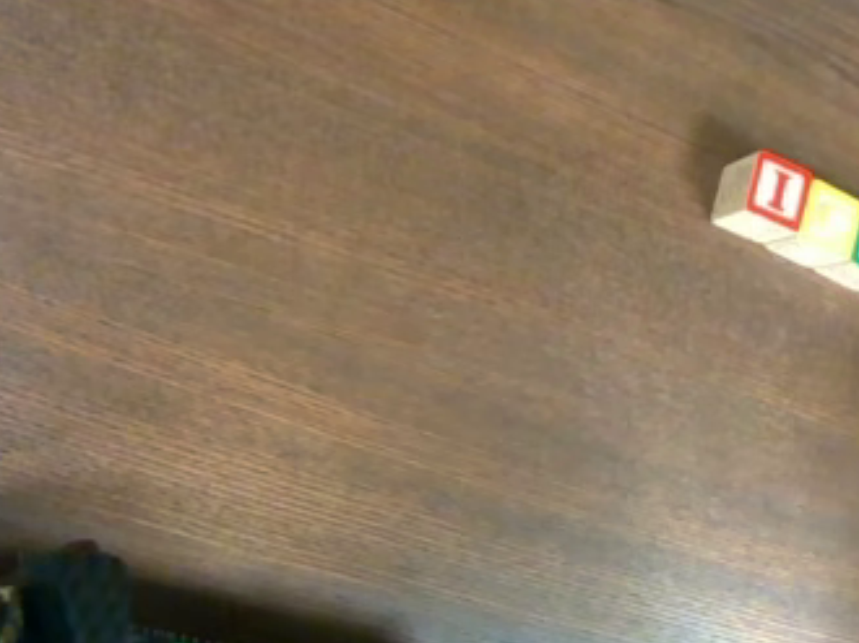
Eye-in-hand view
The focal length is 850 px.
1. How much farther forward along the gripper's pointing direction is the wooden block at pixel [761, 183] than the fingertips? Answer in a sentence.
The approach-axis offset between the TCP and the wooden block at pixel [761, 183] is 290 millimeters.
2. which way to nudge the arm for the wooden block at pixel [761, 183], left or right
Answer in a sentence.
The lateral correction needed for the wooden block at pixel [761, 183] is to the right.
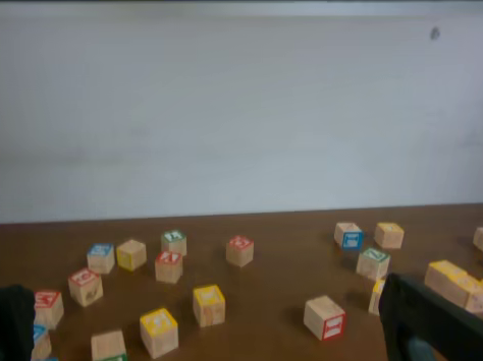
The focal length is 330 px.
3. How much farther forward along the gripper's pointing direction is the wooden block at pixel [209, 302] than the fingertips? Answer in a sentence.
The approach-axis offset between the TCP and the wooden block at pixel [209, 302] is 205 millimeters.
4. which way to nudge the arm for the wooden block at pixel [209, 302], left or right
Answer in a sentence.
The lateral correction needed for the wooden block at pixel [209, 302] is to the right.
